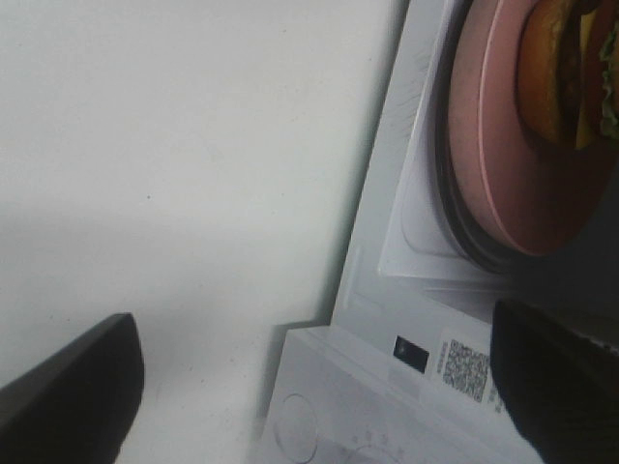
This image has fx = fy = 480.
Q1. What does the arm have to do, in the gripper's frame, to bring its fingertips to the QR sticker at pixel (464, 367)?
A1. 7.0 centimeters right, then 6.9 centimeters down, then 7.4 centimeters forward

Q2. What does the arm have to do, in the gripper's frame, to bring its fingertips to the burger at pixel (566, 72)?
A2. 15.6 centimeters right, then 4.7 centimeters up, then 19.5 centimeters forward

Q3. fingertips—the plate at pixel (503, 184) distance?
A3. 23.6 centimeters

